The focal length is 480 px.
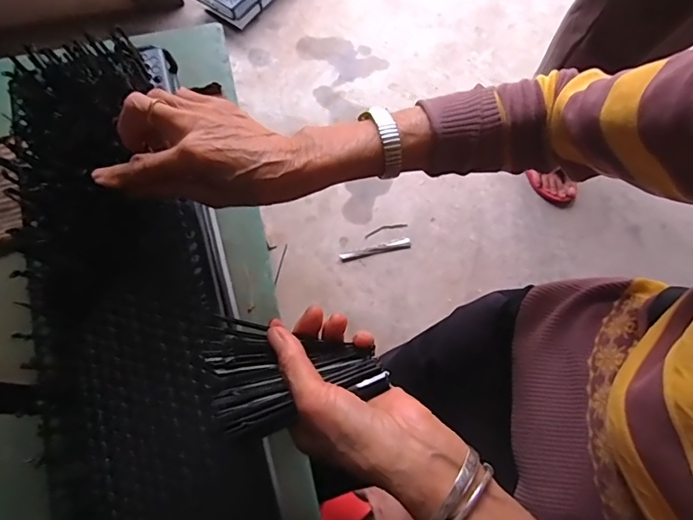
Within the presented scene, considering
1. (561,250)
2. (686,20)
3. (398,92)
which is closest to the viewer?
(686,20)

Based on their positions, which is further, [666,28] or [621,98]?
[666,28]

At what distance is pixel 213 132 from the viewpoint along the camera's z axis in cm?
34.9

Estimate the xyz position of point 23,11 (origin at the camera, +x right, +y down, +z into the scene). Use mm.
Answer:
(-828, -642, 1275)

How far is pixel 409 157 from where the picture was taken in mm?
387

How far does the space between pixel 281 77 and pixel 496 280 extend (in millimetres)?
803

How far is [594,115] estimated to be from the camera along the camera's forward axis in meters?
0.32

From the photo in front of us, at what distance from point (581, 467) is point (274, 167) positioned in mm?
331

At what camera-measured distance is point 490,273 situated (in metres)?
1.09

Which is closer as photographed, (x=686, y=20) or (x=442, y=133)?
(x=442, y=133)

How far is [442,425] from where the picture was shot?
11.82 inches

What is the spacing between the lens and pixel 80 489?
354 millimetres

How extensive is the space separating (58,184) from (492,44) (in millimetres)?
1303

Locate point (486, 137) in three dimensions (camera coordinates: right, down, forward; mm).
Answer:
(116, -101, 385)

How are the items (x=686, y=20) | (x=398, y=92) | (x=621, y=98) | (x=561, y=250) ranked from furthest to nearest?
(x=398, y=92) > (x=561, y=250) > (x=686, y=20) > (x=621, y=98)

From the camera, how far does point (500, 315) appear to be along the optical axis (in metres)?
0.52

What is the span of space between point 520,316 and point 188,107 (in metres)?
0.35

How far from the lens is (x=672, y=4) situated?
2.459 ft

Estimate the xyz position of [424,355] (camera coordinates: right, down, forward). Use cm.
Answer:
(8.2, 9.8, 49.4)

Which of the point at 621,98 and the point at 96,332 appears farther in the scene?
the point at 96,332

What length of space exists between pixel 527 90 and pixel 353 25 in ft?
3.77

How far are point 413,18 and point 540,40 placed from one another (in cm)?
38.2

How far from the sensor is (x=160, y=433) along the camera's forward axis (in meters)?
0.37
